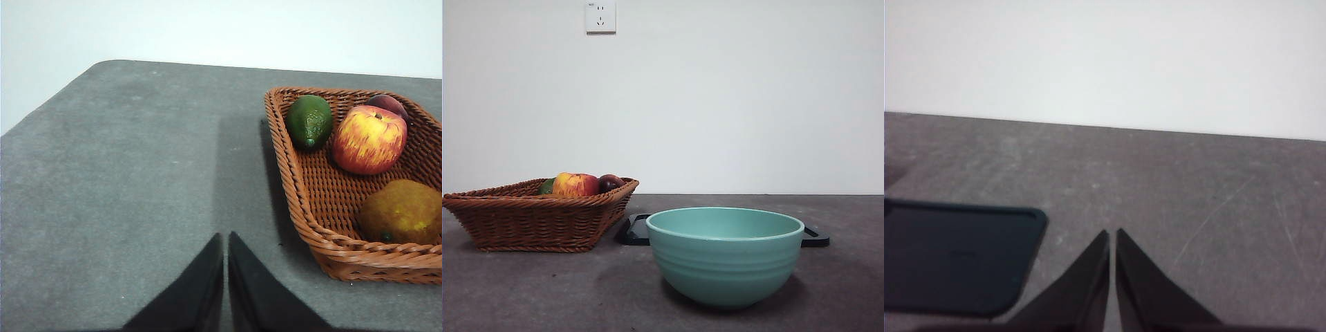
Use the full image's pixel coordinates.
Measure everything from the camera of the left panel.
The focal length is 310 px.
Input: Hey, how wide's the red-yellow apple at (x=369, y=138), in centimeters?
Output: 6.6
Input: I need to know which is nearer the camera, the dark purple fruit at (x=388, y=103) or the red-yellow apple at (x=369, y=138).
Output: red-yellow apple
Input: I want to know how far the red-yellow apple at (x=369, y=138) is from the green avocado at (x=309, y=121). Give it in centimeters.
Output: 7.0
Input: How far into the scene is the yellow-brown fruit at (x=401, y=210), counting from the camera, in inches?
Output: 9.5
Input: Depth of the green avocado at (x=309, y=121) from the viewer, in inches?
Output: 14.1
